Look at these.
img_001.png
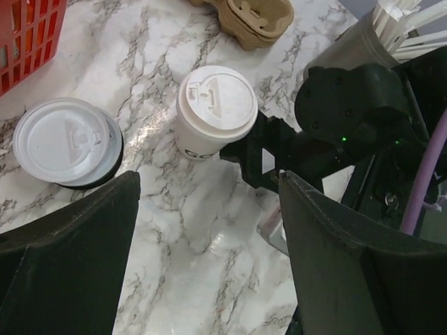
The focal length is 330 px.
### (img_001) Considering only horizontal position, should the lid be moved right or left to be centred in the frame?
right

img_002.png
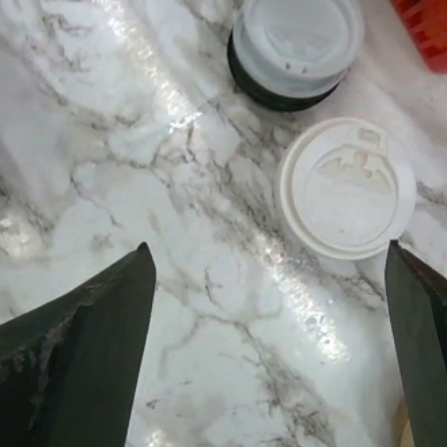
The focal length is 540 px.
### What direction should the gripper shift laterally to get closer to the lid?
right

